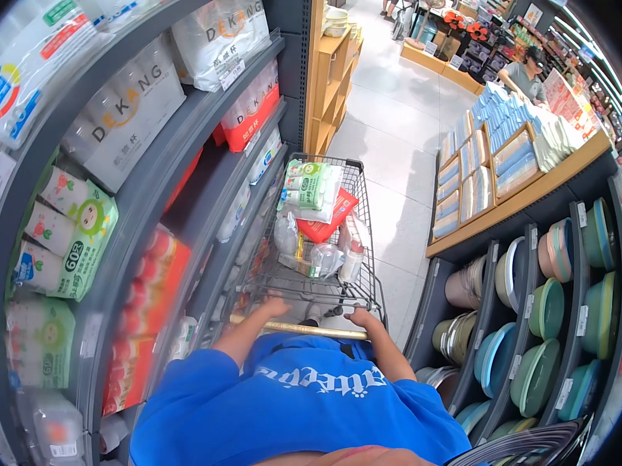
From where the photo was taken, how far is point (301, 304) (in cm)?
159.8

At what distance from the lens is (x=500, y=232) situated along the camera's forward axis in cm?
102.5

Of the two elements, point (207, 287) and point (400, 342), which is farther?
point (400, 342)

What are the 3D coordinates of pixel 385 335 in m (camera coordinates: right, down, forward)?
(0.209, 0.279, 0.594)

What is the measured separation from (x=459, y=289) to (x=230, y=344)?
1.528 m

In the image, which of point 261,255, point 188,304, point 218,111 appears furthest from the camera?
point 261,255

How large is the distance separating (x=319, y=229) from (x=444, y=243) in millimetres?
1000

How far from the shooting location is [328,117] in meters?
1.441

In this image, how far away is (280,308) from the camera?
0.715 m

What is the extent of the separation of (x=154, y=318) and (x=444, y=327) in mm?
1592

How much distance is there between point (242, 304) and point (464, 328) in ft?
4.413

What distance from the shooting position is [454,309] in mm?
1547

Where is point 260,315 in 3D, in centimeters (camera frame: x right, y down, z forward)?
(-13.8, 22.7, 62.8)

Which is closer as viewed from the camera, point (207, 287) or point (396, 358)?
point (396, 358)

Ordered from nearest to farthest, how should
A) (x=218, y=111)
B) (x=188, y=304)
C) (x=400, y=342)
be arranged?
(x=218, y=111), (x=188, y=304), (x=400, y=342)

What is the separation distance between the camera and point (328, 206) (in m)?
1.108

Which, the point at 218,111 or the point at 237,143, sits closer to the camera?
the point at 218,111

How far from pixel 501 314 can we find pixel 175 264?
145.1 cm

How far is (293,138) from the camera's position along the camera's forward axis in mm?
1127

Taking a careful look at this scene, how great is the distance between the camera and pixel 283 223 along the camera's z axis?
3.645ft

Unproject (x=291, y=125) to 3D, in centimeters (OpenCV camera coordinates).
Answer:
(-8.6, -50.0, 103.1)

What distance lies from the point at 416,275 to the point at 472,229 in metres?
0.682

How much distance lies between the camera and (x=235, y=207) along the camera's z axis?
2.955ft
